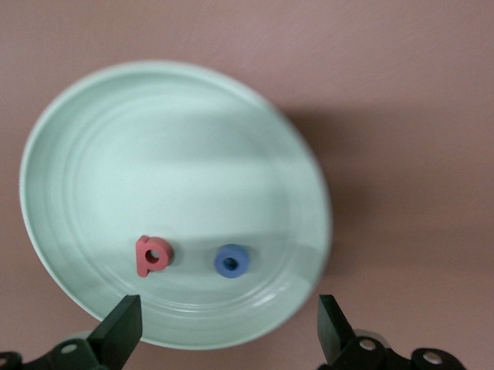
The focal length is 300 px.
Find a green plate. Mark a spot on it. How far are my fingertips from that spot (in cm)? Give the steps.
Where the fingertips would meet: at (230, 301), depth ≈ 16.4 cm
Green plate: at (93, 139), depth ≈ 19.1 cm
Ahead = object depth - fingertip depth = 19.1 - 16.4 = 2.7 cm
Right of the fingertips ≈ -9.0 cm
Down from the fingertips ≈ -9.4 cm
Straight-line distance = √(ahead² + right² + down²) = √(2.7² + (-9.0)² + (-9.4)²) = 13.3 cm
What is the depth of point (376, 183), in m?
0.192
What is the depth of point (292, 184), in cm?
18.3
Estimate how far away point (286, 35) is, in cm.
16.8
